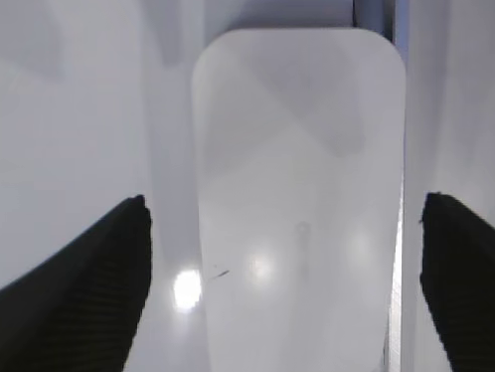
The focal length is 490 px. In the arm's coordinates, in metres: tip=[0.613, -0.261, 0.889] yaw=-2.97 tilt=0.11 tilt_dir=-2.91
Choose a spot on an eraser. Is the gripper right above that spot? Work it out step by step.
Eraser: pixel (298, 201)
Spot straight below the gripper: (274, 173)
Error right in the image ≈ 0.007 m
Error up in the image ≈ -0.010 m
Image right, in the arm's axes = (cos(yaw), sin(yaw)) = (cos(-2.97), sin(-2.97)) = (-0.985, -0.171)
Image up, in the arm's axes = (-sin(yaw), cos(yaw)) = (0.171, -0.985)
Move = error right * image right + error up * image up = 0.007 * (-0.985, -0.171) + (-0.010) * (0.171, -0.985) = (-0.009, 0.009) m
Goal = tip + move = (0.613, -0.261) + (-0.009, 0.009) = (0.604, -0.252) m
Length of the move = sqrt((-0.009)^2 + 0.009^2) = 0.013 m
Lined up (within 0.02 m)? 0.013 < 0.02, so yes
